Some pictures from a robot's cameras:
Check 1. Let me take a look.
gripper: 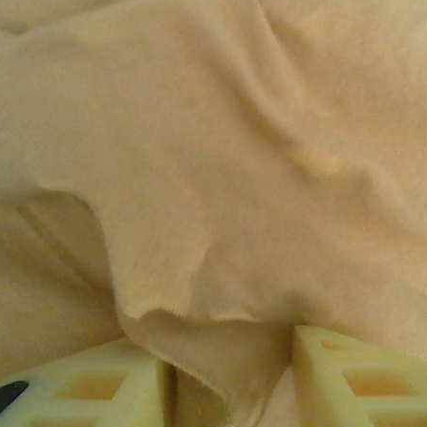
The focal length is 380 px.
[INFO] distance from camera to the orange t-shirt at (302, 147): 9.0cm
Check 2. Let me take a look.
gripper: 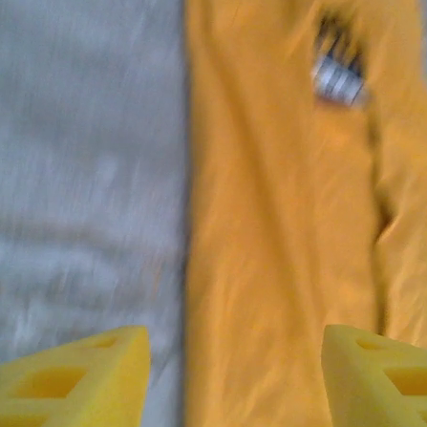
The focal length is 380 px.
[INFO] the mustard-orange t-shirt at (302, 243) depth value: 26.5cm
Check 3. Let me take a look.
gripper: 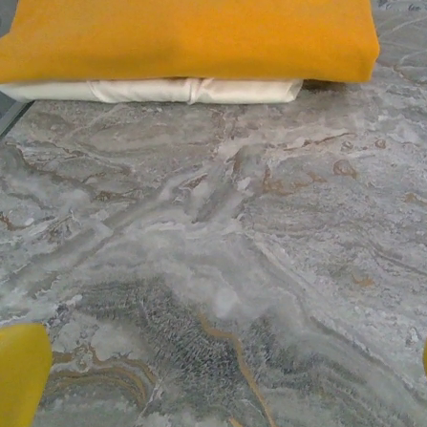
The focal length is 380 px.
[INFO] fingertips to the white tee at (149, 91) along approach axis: 20.9cm
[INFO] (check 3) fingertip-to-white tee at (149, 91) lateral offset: left by 6.2cm
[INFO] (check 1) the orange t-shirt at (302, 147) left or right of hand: right
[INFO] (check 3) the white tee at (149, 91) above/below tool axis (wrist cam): up by 3.0cm
